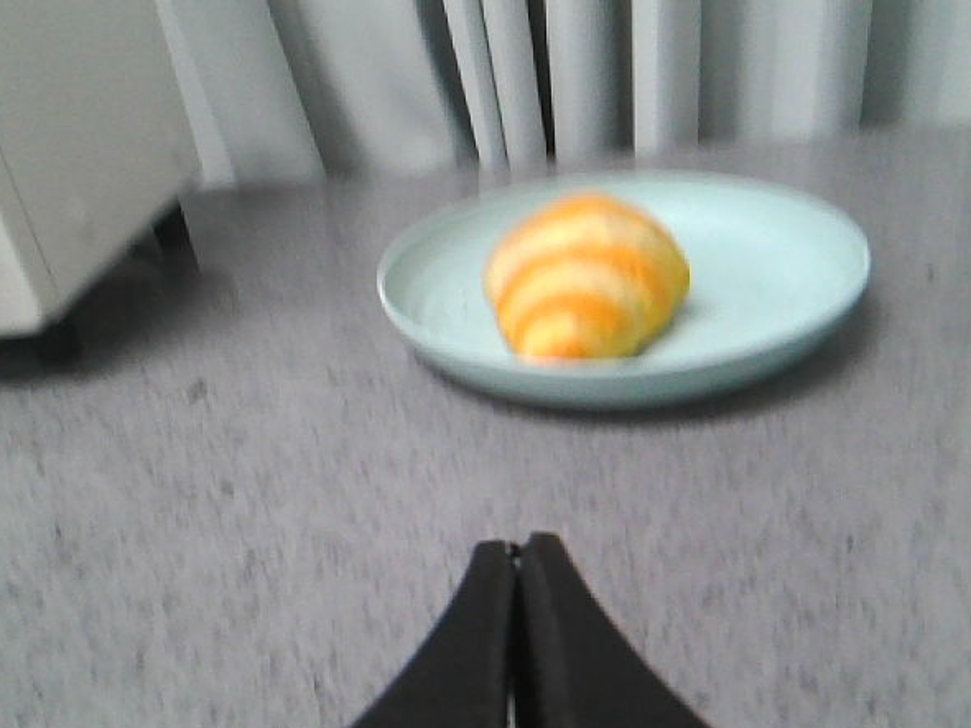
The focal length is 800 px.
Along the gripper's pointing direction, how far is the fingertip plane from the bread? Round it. 7 inches
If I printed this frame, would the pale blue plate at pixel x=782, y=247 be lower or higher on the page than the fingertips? higher
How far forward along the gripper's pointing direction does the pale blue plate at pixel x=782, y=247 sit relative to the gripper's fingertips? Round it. 10 inches
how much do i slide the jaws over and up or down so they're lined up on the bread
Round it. 1 inch to the right and 0 inches up
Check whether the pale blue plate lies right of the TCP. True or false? true
